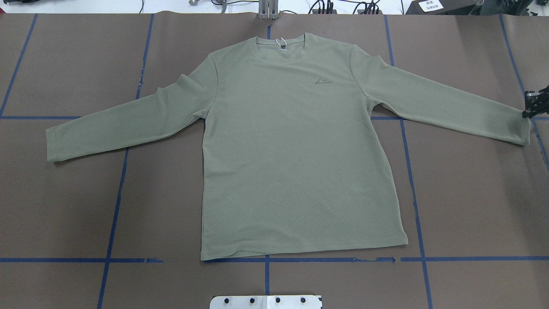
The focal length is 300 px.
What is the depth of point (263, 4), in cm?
96.5
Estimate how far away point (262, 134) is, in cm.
88.0
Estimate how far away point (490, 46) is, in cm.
100.0
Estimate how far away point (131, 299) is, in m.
0.721
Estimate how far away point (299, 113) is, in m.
0.902
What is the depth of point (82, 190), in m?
0.816
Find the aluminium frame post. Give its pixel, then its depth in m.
(267, 9), 0.987 m
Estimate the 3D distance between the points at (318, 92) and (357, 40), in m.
0.253
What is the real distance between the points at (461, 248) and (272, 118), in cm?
61.4
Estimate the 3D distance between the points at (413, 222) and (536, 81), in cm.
64.0
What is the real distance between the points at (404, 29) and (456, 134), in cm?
40.3
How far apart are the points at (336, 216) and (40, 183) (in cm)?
81.1
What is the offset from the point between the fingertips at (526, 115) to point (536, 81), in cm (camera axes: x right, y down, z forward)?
7.2, -11.5, 4.5
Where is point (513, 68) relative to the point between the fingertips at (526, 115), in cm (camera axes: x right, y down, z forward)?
1.9, -16.3, 7.2
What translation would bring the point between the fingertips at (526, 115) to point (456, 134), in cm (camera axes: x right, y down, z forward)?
-22.0, 5.8, -1.6
